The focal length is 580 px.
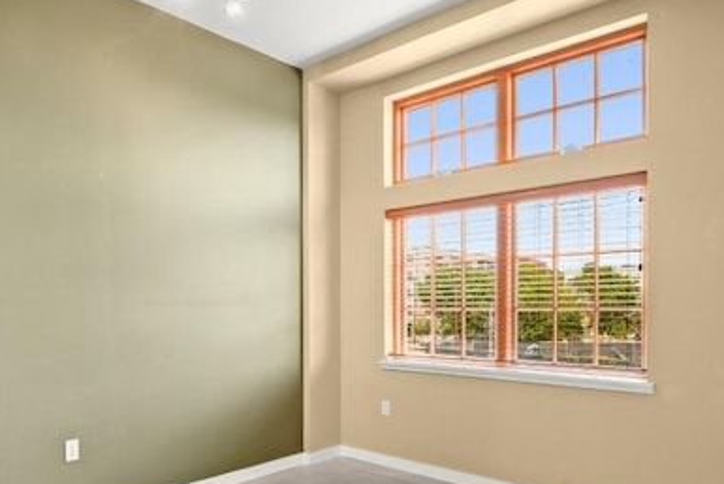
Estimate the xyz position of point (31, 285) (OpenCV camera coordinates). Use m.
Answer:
(-1.68, 0.22, 2.76)

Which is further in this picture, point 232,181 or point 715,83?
point 232,181

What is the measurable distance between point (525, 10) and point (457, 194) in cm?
112

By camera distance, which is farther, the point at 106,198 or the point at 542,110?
the point at 542,110

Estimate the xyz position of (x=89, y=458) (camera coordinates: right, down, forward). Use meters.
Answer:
(-1.48, 1.17, 2.90)

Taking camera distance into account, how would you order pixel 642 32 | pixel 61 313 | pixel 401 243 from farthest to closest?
pixel 401 243 > pixel 642 32 > pixel 61 313

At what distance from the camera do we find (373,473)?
156 inches

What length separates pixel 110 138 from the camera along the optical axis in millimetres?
3187

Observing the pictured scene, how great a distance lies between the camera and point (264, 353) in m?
3.97

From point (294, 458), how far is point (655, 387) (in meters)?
2.37

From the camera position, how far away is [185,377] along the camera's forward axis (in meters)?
3.43

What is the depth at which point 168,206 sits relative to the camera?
3444 mm

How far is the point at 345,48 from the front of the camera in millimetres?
4163

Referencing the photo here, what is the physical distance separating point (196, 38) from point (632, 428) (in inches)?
135

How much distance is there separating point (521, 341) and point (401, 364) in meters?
0.85

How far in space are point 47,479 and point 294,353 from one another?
1.90 metres

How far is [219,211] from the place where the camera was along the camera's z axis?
3.75m

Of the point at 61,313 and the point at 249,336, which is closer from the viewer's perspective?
the point at 61,313

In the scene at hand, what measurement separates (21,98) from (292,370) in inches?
97.0

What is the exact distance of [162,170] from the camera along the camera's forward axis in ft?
11.3

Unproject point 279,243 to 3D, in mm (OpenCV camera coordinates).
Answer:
(-610, 22, 4171)

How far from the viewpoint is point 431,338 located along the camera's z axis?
13.7ft

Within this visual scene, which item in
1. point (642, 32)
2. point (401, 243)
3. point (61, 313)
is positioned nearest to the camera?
point (61, 313)
